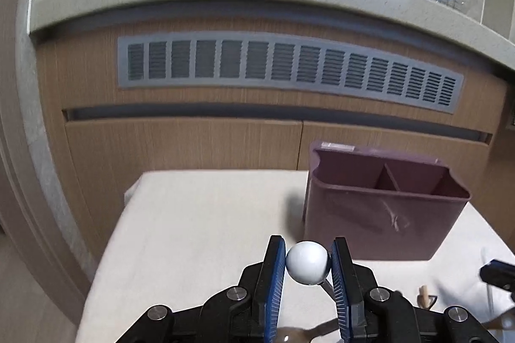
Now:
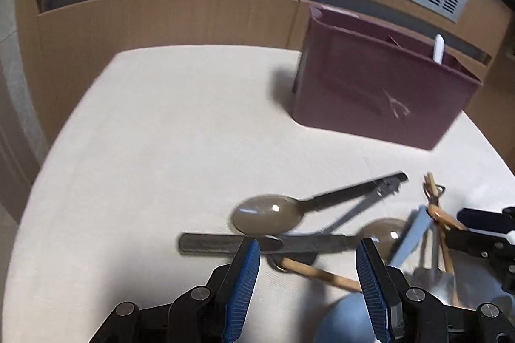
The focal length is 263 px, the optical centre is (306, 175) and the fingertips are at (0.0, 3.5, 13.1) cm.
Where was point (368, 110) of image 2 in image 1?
[371, 230]
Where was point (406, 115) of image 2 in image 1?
[406, 229]
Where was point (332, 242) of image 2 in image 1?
out of view
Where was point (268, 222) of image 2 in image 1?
out of view
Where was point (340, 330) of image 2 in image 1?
out of view
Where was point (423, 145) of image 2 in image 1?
[421, 257]
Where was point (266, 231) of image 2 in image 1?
out of view
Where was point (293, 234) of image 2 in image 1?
out of view
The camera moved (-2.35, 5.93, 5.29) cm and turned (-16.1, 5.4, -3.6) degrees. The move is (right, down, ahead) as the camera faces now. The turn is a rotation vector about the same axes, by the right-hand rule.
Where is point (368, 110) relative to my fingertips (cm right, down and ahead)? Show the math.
Same point in image 1: (371, 230)
Lens distortion: too large to triangulate
Estimated depth ≈ 24.4 cm
Right of the camera ≈ 6.0 cm
Down from the camera ≈ -6.3 cm
From the fingertips = (right, down, depth) − fingertips = (6.0, -6.3, 24.4) − (0.0, 3.5, 13.1) = (6.0, -9.8, 11.3) cm
Between the fingers? no
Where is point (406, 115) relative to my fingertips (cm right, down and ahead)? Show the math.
Same point in image 1: (406, 229)
Lens distortion: too large to triangulate
Estimated depth ≈ 24.9 cm
Right of the camera ≈ 10.2 cm
Down from the camera ≈ -6.1 cm
From the fingertips = (right, down, depth) − fingertips = (10.2, -6.1, 24.9) − (0.0, 3.5, 13.1) = (10.2, -9.6, 11.8) cm
Between the fingers? no
